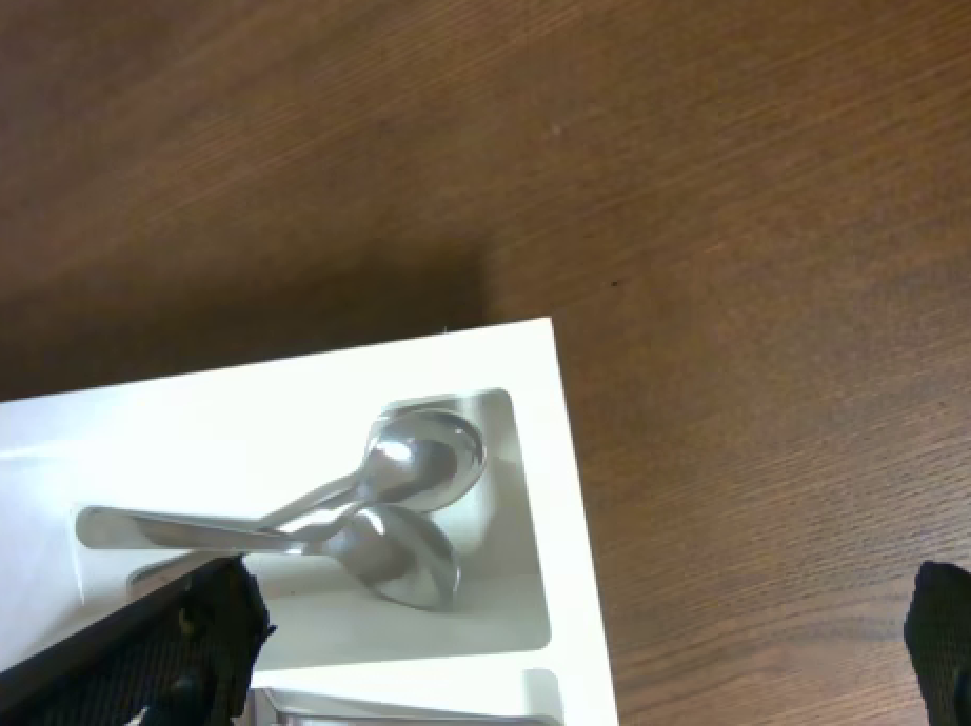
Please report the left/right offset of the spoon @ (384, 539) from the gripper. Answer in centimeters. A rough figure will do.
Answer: left: 8 centimetres
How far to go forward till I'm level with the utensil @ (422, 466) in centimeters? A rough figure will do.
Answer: 16 centimetres
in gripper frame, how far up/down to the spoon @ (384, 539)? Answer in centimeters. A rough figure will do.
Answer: down: 12 centimetres
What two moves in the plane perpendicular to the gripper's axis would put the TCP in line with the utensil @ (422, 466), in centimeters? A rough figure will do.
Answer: left: 6 centimetres / down: 9 centimetres
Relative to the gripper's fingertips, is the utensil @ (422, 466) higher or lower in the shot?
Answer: higher
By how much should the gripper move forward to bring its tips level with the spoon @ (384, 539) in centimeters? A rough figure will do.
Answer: 15 centimetres
